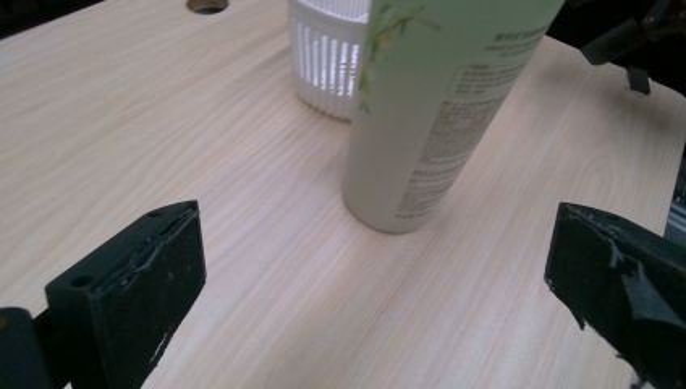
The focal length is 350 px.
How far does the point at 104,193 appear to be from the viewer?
0.867 ft

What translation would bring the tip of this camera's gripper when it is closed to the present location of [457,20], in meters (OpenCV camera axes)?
(0.035, -0.076, 0.023)

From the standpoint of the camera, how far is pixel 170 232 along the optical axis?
7.5 centimetres

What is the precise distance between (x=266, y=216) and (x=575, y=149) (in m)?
0.295

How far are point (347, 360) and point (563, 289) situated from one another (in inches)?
6.28

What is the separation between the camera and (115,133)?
11.70 inches

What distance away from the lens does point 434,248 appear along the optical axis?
0.263m

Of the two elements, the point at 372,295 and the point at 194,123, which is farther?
the point at 194,123

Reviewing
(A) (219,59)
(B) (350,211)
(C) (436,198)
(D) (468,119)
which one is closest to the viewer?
(D) (468,119)

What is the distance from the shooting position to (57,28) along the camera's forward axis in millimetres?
371

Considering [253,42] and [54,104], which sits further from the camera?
[253,42]

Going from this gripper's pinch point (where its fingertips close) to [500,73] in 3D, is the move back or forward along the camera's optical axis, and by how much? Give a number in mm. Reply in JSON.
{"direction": "forward", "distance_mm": 43}

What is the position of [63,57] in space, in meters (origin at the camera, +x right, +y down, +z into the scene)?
(-0.277, -0.136, 0.346)

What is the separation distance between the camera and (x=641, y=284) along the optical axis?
0.065m

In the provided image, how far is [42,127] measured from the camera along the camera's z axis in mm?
295

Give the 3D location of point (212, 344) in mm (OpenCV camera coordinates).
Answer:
(-80, 91, 213)

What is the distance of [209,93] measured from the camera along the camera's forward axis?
335mm

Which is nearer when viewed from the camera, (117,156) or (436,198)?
(436,198)

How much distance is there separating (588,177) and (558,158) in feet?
0.097

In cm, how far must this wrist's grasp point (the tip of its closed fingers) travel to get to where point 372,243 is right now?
15.0

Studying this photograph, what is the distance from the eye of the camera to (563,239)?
84 mm

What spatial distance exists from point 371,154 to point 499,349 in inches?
5.89

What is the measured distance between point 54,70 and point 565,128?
504 mm

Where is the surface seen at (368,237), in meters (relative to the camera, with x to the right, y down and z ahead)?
(0.019, 0.032, 0.263)

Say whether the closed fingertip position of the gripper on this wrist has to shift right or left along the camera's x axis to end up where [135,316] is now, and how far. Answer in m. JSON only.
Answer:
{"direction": "left", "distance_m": 0.048}

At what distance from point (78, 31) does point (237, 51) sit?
0.169 m

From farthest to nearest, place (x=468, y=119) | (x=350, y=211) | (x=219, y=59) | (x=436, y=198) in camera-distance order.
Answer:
(x=219, y=59) → (x=350, y=211) → (x=436, y=198) → (x=468, y=119)
